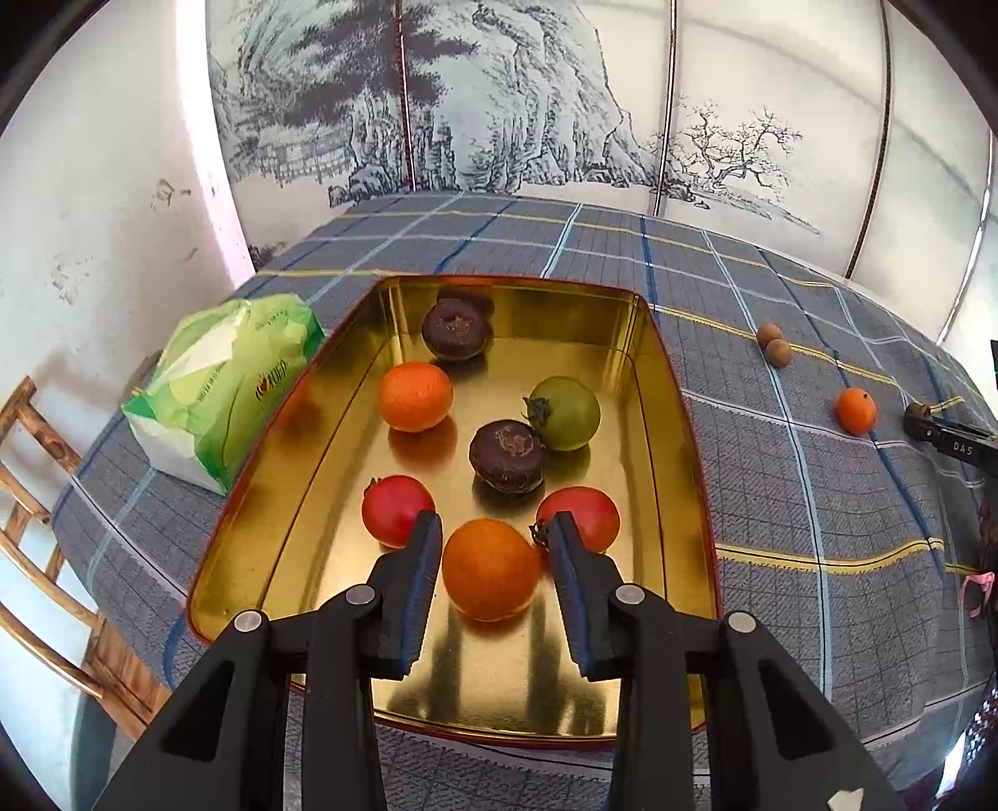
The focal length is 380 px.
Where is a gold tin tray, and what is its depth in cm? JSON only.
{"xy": [292, 541], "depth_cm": 15.7}
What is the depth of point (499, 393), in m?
0.227
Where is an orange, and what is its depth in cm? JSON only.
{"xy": [490, 567], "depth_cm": 12.0}
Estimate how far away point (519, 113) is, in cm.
53.0
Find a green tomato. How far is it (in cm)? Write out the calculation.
Position in the image: (562, 409)
Opposite edges: (542, 382), (586, 443)
Size in pixels = sqrt((586 - 542)^2 + (443 - 382)^2) = 75 px
Actual size ≈ 3.6 cm
Distance from the camera = focal length * actual size / size in pixels = 380 * 3.6 / 75 = 18.2 cm
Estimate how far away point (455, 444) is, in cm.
20.1
